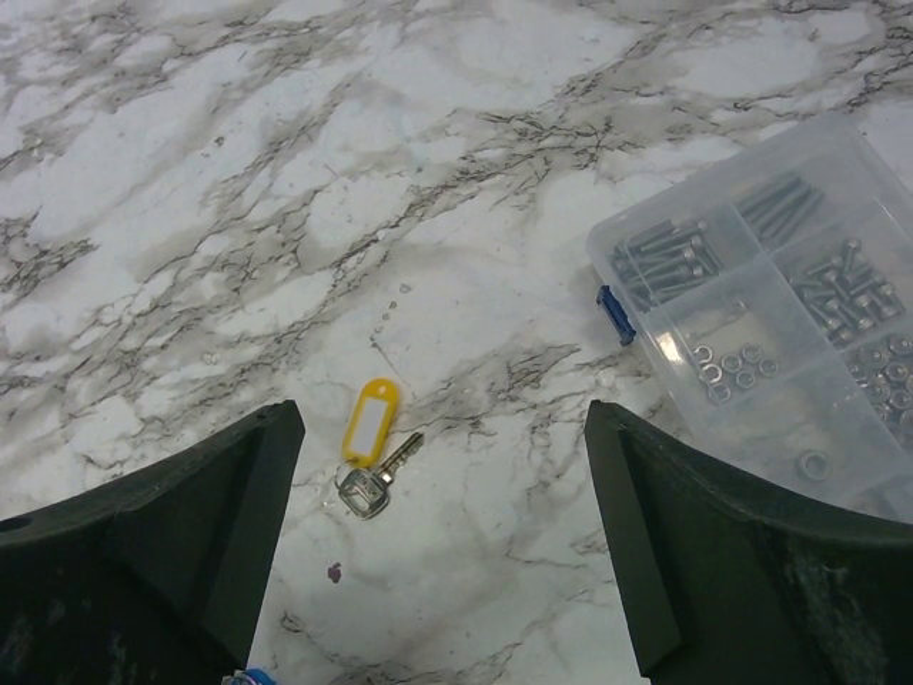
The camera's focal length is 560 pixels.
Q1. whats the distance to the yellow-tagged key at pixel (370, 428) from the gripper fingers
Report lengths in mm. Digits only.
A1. 153

